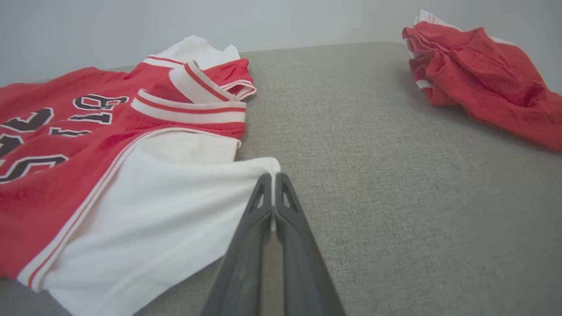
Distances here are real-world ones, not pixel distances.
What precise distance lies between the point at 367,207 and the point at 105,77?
37.3 cm

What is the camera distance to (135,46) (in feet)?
1.72

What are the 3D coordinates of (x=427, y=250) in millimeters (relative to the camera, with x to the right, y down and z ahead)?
(88, 46, 127)

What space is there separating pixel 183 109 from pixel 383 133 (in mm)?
177

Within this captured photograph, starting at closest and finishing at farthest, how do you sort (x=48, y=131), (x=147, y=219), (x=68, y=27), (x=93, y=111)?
(x=147, y=219) → (x=48, y=131) → (x=93, y=111) → (x=68, y=27)

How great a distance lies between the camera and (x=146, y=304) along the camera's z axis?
111 mm

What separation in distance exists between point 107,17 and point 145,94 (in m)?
0.53

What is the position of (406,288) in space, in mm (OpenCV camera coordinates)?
(68, 62, 115)

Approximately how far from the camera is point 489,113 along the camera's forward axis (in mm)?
185

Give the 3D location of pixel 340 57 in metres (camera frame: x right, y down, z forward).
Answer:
(0.093, -0.186, 0.336)

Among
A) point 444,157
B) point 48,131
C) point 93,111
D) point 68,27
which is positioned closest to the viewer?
point 444,157

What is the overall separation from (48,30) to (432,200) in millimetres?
829

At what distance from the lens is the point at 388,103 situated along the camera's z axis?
0.23 meters

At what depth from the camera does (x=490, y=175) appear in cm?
16.2

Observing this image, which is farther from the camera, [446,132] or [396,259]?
[446,132]

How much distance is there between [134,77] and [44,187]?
20.2cm

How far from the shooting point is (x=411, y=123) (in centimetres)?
20.6

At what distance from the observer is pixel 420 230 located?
0.14 m

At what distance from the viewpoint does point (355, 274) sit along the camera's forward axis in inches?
4.74

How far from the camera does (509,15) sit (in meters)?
0.53

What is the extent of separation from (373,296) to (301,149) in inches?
4.63

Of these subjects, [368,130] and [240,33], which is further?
[240,33]

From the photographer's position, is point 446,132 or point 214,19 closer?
point 446,132
